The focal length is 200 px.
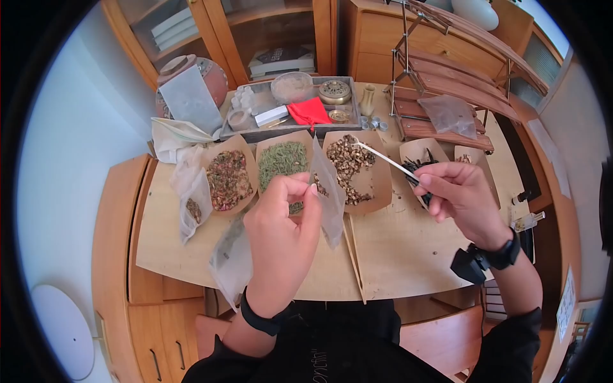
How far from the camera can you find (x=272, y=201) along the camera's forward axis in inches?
6.42

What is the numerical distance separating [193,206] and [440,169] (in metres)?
0.43

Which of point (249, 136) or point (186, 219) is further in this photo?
point (249, 136)

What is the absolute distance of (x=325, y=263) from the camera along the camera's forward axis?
31.9 cm

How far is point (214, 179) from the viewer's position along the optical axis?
362mm

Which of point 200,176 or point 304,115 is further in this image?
point 304,115

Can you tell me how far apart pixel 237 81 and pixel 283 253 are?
73.6 cm

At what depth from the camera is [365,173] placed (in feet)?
1.20

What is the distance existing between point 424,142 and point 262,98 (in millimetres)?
413

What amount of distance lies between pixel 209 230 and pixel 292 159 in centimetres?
21.5

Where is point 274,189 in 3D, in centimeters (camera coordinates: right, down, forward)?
(-3.6, -1.5, 17.1)

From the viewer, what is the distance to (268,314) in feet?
0.58

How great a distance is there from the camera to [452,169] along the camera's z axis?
7.27 inches

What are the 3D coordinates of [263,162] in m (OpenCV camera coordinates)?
(-0.099, -0.085, 0.361)

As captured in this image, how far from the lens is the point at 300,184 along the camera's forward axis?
0.20m

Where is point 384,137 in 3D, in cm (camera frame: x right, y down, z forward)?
(15.5, -15.5, 40.1)

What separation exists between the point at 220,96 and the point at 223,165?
0.20m

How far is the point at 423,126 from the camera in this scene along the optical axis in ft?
1.18

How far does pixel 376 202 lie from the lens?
335 millimetres

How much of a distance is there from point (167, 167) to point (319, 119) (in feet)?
1.33
